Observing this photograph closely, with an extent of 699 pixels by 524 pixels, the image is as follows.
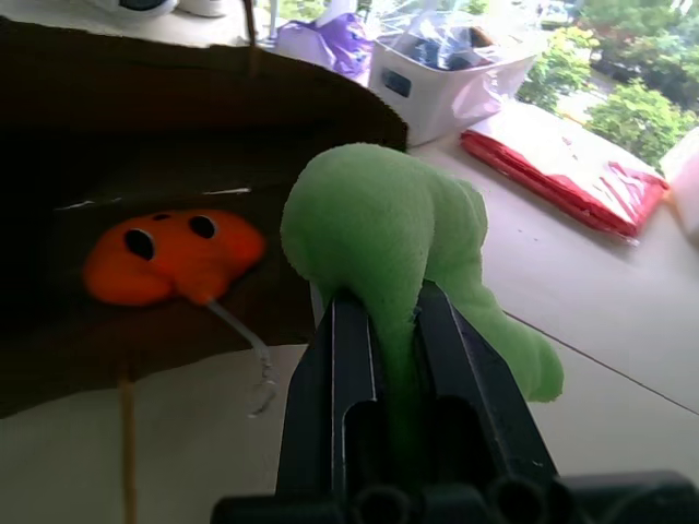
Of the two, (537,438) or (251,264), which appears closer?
(537,438)

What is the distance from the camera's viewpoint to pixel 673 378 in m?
0.339

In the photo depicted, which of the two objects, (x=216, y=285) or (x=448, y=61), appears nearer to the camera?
(x=216, y=285)

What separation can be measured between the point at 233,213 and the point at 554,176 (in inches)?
13.49

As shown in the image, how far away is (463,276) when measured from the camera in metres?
0.123

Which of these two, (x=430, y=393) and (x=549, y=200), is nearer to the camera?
(x=430, y=393)

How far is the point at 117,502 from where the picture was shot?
18.6 centimetres

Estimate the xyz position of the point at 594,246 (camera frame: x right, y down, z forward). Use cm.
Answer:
(25.8, -1.6, 44.0)

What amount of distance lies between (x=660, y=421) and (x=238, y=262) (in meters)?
0.314

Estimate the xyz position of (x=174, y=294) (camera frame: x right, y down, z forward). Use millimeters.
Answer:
(-91, 18, 233)

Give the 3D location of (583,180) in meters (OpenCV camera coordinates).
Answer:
(0.263, -0.089, 0.468)

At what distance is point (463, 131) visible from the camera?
0.474 meters

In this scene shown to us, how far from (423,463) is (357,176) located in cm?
5.4

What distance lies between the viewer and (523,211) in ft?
1.469

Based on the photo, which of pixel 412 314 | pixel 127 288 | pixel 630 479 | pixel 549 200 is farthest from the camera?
pixel 549 200

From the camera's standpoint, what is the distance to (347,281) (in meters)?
0.085

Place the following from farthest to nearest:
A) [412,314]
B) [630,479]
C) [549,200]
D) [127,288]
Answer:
1. [549,200]
2. [127,288]
3. [412,314]
4. [630,479]

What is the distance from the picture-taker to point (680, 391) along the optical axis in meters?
0.331

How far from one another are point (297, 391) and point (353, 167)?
0.047 meters

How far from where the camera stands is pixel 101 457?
192 millimetres

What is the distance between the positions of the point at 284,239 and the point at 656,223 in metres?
0.560

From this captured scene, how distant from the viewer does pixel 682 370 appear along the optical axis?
34.7cm

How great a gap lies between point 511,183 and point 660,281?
0.175 meters
